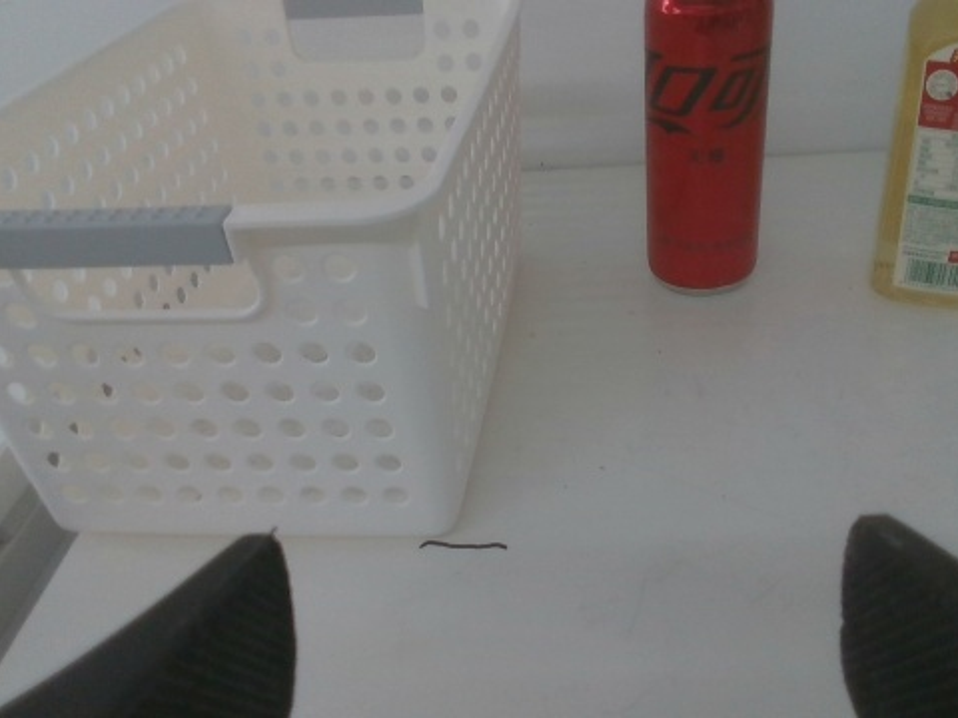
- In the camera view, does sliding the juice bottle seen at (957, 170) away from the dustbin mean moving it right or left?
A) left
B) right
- B)
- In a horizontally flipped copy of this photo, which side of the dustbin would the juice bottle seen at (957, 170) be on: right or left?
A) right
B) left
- B)
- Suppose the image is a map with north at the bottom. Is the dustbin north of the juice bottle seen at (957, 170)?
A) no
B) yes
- B)
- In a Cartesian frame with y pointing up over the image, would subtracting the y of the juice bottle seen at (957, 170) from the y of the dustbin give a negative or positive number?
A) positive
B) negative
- B)
